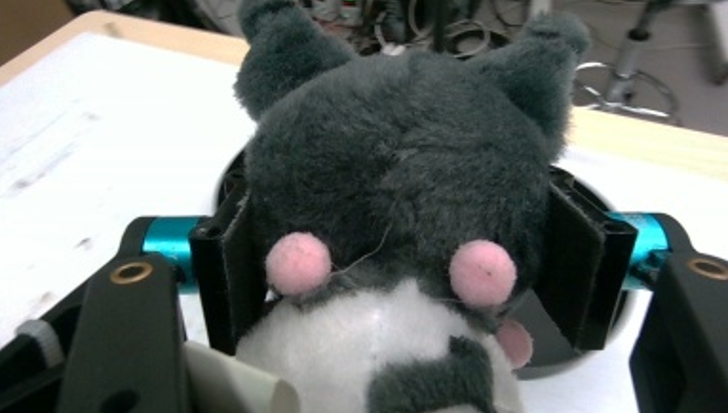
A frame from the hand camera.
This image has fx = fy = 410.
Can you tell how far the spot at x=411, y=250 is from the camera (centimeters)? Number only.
7.8
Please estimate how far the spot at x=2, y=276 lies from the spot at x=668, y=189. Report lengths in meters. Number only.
0.532
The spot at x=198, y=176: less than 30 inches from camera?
yes
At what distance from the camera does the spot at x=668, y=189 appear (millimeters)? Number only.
319
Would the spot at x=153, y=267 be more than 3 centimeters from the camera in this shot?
yes
